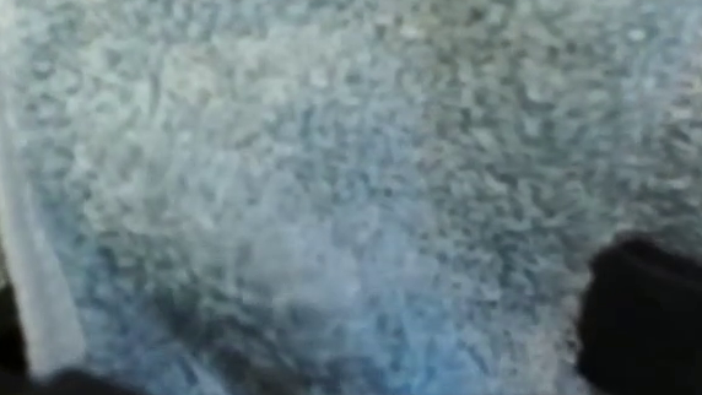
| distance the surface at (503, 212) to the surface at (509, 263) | 0.8 cm |
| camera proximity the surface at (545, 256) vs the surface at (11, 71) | the surface at (11, 71) |
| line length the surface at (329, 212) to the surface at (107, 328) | 3.4 cm |
